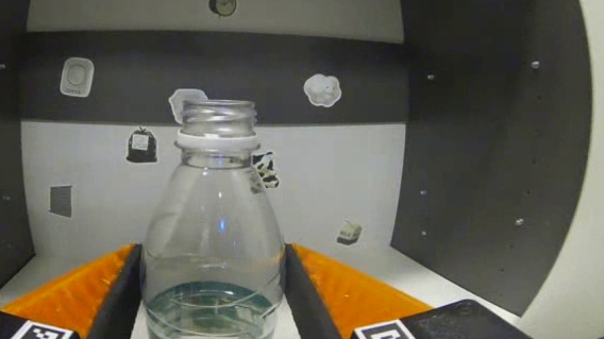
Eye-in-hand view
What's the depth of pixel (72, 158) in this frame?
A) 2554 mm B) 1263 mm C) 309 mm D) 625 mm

C)

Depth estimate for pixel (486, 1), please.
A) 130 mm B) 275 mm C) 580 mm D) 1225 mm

B)

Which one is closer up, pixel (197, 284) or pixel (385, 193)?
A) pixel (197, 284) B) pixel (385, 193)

A)

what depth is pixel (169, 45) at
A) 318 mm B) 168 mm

A)

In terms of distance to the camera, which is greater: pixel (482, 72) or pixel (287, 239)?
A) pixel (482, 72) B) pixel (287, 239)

B)

